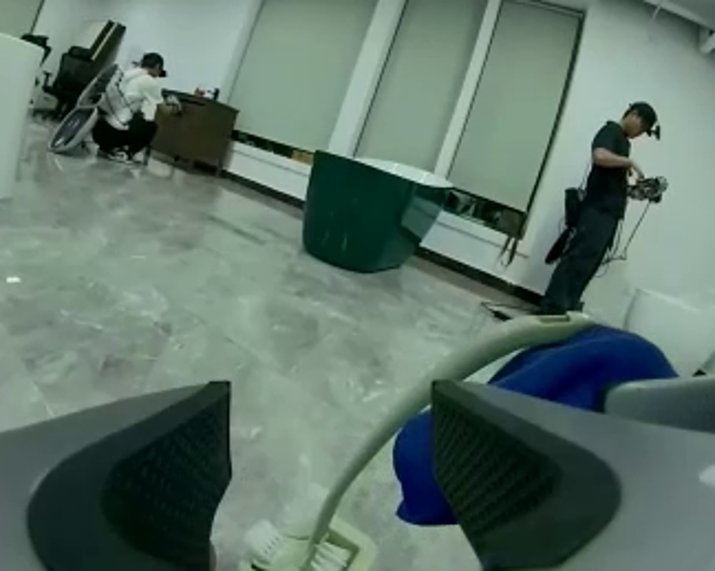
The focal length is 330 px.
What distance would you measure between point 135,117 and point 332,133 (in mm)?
1902

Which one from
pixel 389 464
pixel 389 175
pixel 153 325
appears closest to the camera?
pixel 389 464

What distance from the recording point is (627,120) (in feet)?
5.339

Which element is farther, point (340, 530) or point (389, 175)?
point (389, 175)

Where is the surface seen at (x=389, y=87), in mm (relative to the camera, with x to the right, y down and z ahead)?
(336, -1929, 2880)

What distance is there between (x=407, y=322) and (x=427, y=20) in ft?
10.170

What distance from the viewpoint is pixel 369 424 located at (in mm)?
652

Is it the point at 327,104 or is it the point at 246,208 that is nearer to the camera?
the point at 246,208

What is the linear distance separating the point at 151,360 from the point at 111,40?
671.6 cm

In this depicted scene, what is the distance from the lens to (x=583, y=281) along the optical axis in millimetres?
1862

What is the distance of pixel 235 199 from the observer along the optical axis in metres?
2.478

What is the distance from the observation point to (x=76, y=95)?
3660 millimetres

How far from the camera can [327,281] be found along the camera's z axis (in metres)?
1.424

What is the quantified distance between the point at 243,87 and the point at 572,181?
3.685 metres

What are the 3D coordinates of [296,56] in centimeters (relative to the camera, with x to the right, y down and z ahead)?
(-66.9, -256.5, 313.9)

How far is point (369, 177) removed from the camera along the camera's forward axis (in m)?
1.449

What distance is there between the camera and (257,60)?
330.8 cm

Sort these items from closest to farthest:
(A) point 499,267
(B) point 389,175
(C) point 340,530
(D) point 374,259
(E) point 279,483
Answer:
(C) point 340,530 → (E) point 279,483 → (B) point 389,175 → (D) point 374,259 → (A) point 499,267

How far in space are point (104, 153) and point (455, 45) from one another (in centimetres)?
340.9

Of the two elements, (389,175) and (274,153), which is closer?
(389,175)

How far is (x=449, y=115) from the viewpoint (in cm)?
274.6

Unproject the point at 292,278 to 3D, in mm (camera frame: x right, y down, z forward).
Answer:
(-254, -23, 1287)

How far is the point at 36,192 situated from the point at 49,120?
4.591 meters
